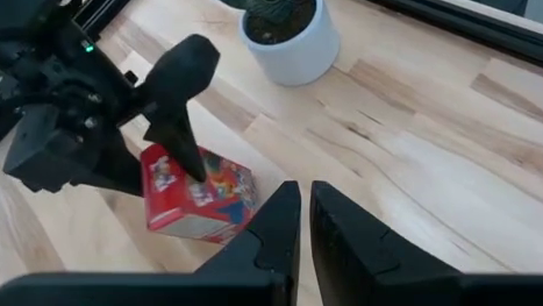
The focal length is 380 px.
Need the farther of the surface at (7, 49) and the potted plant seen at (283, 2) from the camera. It would be the potted plant seen at (283, 2).
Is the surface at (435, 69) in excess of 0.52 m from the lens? No.
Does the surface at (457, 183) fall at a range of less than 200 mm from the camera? No.
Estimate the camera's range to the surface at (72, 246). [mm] 476 mm from the camera.
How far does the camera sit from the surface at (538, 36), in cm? About 34.4 cm from the camera.
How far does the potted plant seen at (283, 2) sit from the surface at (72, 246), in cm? roughly 38.9 cm
